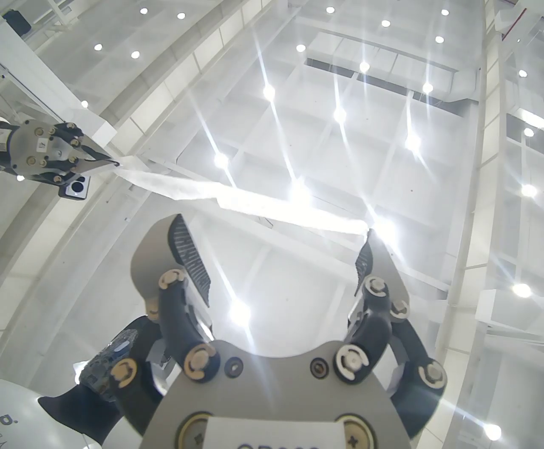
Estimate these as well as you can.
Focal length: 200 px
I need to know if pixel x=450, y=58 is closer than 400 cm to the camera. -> no
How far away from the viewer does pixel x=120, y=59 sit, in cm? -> That's 526.3 cm.
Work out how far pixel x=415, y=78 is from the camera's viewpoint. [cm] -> 724.4 cm or so.
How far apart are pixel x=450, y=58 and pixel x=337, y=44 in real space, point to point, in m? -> Estimated: 4.435 m.
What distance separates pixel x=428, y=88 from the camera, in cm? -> It's about 716.3 cm away.
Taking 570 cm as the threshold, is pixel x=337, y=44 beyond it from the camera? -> yes
